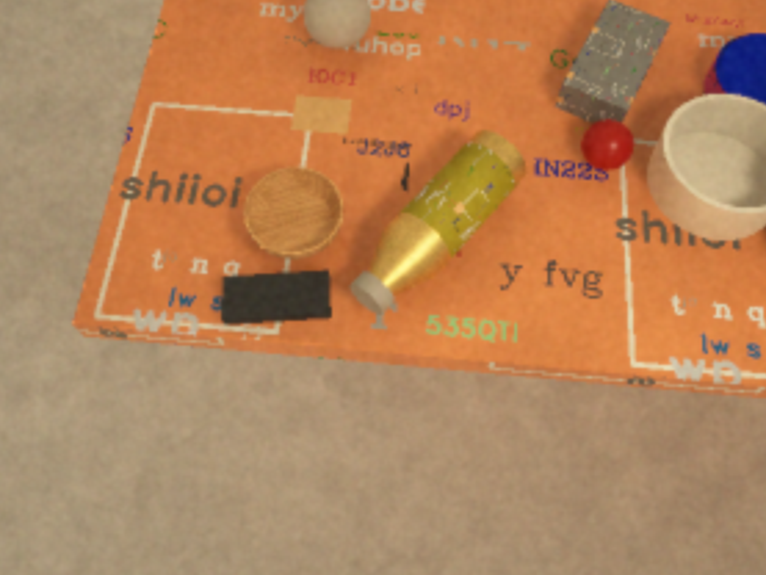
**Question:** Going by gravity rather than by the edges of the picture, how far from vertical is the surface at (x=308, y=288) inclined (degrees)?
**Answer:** 90 deg

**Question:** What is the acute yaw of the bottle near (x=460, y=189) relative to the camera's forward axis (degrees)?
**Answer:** 40 deg

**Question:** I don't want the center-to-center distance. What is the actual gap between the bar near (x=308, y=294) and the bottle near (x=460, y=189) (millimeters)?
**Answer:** 18 millimeters

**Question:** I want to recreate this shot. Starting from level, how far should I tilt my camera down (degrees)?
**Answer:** 67 deg

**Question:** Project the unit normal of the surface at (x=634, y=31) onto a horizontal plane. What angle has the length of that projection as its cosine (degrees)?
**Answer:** 90 deg

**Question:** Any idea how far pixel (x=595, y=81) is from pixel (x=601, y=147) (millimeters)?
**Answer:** 62 millimeters

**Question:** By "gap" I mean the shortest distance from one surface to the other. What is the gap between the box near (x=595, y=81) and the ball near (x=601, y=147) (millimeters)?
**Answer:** 8 millimeters

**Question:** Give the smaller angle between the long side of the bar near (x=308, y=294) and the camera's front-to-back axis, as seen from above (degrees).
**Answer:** 85 deg

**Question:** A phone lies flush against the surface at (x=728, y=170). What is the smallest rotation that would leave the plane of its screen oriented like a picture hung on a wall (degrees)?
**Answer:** 90 deg

